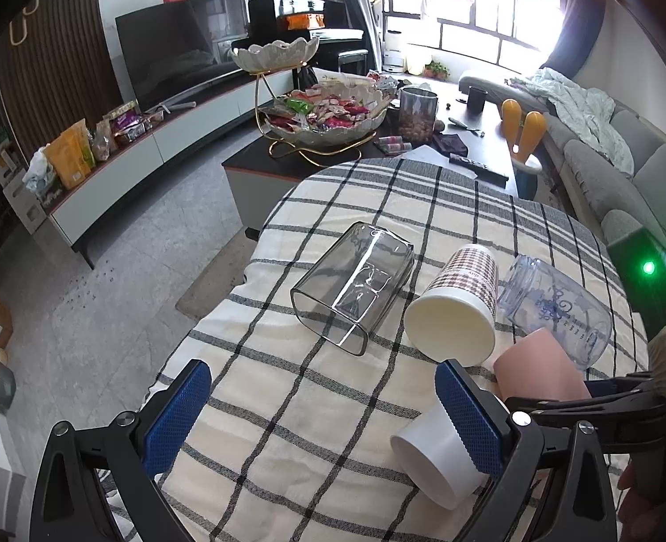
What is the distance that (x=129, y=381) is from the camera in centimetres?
64.6

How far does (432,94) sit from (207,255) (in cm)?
93.3

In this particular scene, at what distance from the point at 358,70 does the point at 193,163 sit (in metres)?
2.174

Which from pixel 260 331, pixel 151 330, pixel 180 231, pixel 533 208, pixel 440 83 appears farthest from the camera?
pixel 440 83

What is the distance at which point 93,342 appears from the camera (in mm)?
724

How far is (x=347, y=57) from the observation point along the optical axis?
6.508 feet

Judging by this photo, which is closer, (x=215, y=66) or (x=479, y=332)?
(x=479, y=332)

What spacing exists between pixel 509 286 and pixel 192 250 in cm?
107.2

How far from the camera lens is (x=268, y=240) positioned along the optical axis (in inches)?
11.63

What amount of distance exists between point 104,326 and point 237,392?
1009 mm

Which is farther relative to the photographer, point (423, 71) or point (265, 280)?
point (423, 71)

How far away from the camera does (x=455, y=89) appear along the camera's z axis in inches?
106.98

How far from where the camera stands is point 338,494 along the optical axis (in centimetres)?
14.3

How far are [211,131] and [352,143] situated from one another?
1.306m

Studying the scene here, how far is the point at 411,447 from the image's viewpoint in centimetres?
12.4

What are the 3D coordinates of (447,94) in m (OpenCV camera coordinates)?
(0.595, -0.918, 1.096)

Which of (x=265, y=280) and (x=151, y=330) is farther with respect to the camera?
(x=151, y=330)

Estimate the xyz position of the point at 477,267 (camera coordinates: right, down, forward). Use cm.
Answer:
(11.4, -0.4, 19.4)

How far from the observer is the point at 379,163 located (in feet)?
1.294

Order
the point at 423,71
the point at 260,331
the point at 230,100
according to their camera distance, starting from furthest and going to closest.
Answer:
the point at 423,71 > the point at 230,100 > the point at 260,331

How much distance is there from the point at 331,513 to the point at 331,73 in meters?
0.833

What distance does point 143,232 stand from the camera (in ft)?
3.584

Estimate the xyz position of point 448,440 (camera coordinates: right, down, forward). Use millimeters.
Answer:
(63, 90, 116)
